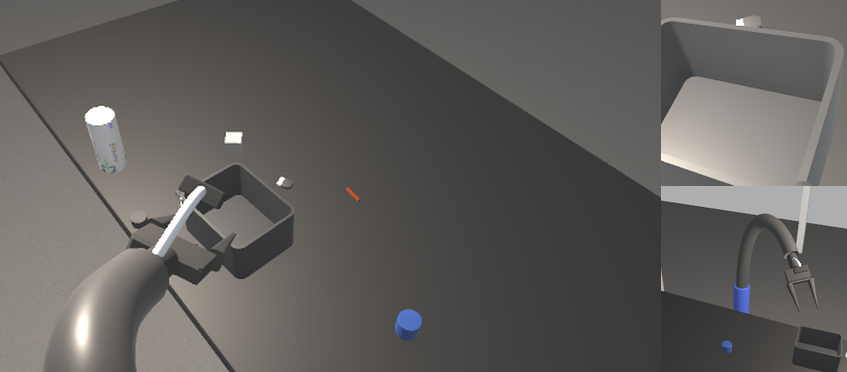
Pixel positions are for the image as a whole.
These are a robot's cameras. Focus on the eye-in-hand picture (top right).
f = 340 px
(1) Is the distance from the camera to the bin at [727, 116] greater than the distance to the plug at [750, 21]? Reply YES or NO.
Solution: NO.
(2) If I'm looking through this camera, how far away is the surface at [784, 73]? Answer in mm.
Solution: 324 millimetres.
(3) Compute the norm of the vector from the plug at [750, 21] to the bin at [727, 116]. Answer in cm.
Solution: 12.8 centimetres.
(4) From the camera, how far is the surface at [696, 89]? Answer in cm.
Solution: 37.3 centimetres.
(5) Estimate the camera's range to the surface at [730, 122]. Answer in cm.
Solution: 34.1 centimetres.
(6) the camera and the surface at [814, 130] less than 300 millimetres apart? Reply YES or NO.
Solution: YES.
